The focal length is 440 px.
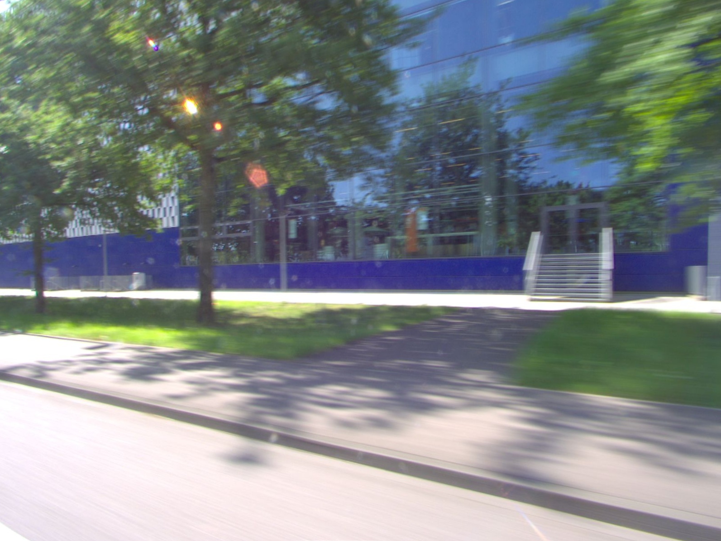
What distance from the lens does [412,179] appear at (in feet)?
42.0

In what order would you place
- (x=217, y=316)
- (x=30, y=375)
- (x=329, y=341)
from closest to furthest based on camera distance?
(x=30, y=375) → (x=329, y=341) → (x=217, y=316)

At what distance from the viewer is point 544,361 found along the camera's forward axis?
608 centimetres

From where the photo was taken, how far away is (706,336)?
31.1ft

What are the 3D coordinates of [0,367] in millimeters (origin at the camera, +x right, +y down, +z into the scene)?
(-5848, 1520, 6928)

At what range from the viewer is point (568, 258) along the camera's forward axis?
791 inches

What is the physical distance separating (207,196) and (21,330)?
243 inches

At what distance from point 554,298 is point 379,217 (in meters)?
22.1

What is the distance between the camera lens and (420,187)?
33.3m

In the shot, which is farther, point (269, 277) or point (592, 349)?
point (269, 277)

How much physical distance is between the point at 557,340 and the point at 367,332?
3.79 metres

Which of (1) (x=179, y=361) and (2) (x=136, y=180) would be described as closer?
(1) (x=179, y=361)

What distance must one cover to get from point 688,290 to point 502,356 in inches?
656

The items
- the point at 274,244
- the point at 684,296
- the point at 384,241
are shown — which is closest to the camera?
the point at 684,296

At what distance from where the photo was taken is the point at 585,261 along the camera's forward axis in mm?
21206

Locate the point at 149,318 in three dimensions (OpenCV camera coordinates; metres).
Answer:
(-7.87, 1.70, 16.15)

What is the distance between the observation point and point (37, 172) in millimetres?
15400

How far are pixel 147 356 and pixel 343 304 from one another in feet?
35.3

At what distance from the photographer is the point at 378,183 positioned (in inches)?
560

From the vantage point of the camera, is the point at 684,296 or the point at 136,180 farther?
the point at 684,296

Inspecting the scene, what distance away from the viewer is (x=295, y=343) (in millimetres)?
7639

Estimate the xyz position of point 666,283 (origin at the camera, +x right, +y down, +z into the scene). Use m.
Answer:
(13.16, 0.54, 19.78)

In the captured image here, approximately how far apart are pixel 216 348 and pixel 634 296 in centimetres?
1824
